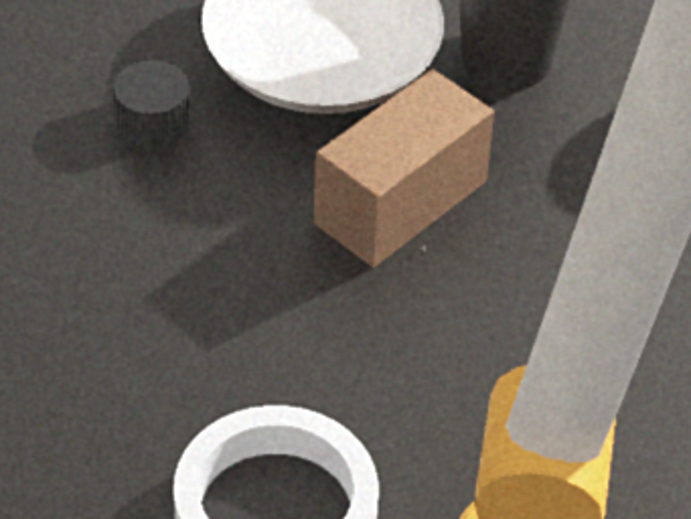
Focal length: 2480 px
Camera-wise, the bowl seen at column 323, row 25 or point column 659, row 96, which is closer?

Point column 659, row 96

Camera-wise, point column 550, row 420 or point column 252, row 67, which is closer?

Point column 550, row 420

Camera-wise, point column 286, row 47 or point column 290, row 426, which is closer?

Point column 290, row 426

